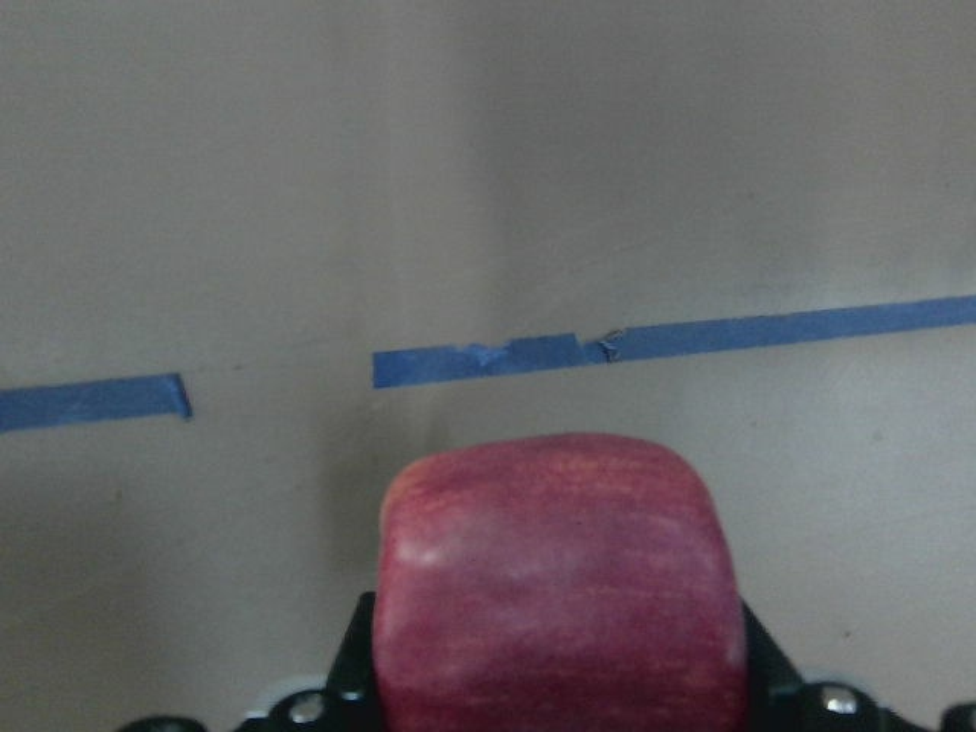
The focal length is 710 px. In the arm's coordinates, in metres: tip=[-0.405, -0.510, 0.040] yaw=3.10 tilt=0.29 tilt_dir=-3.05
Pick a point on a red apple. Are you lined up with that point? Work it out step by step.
Red apple: at (557, 595)
Where the gripper would land: (546, 622)
Error right in the image ~ -0.007 m
Error up in the image ~ 0.016 m
Image right, in the arm's axes = (cos(yaw), sin(yaw)) = (cos(3.10), sin(3.10)) = (-0.999, 0.042)
Image up, in the arm's axes = (-sin(yaw), cos(yaw)) = (-0.042, -0.999)
Move = error right * image right + error up * image up = -0.007 * (-0.999, 0.042) + 0.016 * (-0.042, -0.999) = (0.006, -0.016) m
Target = tip + move = (-0.405, -0.510) + (0.006, -0.016) = (-0.399, -0.526) m
Distance to move = sqrt(0.006**2 + (-0.016)**2) = 0.017 m
Lined up (within 0.02 m)? 0.017 < 0.02, so yes
